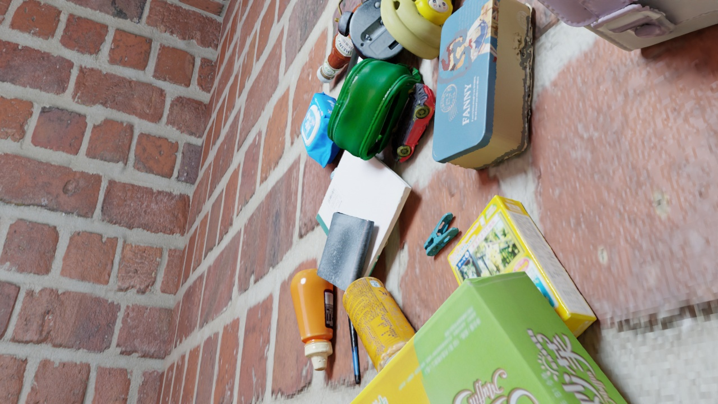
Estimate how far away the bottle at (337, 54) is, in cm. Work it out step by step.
Opposite edges: (349, 33), (323, 83)
Real span ~ 10.0 cm
Apparent span = sqrt((349 - 323)**2 + (83 - 33)**2) = 56 px
Focal length ~ 510 px
Depth = focal length * real span / apparent span = 510 * 10.0 / 56 = 91.1 cm
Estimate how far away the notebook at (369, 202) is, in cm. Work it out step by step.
Opposite edges: (406, 182), (362, 274)
Real span ~ 14.5 cm
Apparent span = sqrt((406 - 362)**2 + (274 - 182)**2) = 102 px
Depth = focal length * real span / apparent span = 510 * 14.5 / 102 = 72.5 cm
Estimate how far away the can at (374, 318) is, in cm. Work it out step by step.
Opposite edges: (356, 280), (395, 354)
Real span ~ 9.6 cm
Apparent span = sqrt((395 - 356)**2 + (354 - 280)**2) = 84 px
Depth = focal length * real span / apparent span = 510 * 9.6 / 84 = 58.3 cm
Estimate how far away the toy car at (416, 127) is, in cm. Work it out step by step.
Opposite edges: (428, 86), (398, 162)
Real span ~ 10.4 cm
Apparent span = sqrt((428 - 398)**2 + (162 - 86)**2) = 82 px
Depth = focal length * real span / apparent span = 510 * 10.4 / 82 = 64.7 cm
